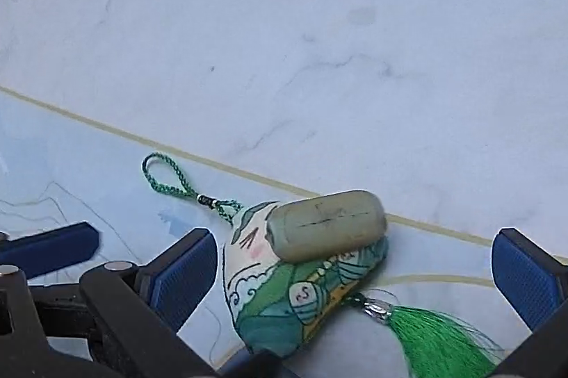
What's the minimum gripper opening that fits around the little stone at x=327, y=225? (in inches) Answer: About 1 inch.
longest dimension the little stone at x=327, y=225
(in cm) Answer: Around 5 centimetres long.
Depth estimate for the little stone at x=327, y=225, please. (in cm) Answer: Maybe 21 centimetres.
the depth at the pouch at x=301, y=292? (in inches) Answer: Estimated at 8 inches.
